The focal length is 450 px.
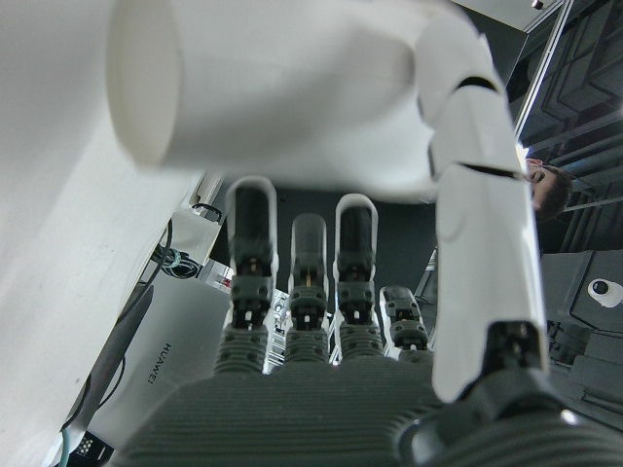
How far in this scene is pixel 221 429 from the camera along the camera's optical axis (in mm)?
93

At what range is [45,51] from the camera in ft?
0.526

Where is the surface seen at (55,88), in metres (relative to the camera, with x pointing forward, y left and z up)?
(0.176, 0.101, 0.058)

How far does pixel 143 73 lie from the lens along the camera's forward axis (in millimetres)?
137

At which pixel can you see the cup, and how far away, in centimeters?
(293, 88), 15.0 centimeters

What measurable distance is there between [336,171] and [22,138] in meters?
0.121

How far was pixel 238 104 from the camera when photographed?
0.491ft

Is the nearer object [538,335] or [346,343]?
[538,335]

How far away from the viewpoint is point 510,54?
0.701m

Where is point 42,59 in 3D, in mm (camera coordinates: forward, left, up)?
(161, 97, 64)

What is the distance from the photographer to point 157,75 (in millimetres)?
133

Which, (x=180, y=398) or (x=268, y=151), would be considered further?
(x=268, y=151)

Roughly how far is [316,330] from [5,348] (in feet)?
0.566

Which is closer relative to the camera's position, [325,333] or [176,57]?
[176,57]

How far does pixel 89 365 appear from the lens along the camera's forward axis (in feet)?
1.432

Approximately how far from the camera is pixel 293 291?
20.3 cm

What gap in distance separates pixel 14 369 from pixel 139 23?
0.228 metres

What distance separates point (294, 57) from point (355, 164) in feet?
0.153
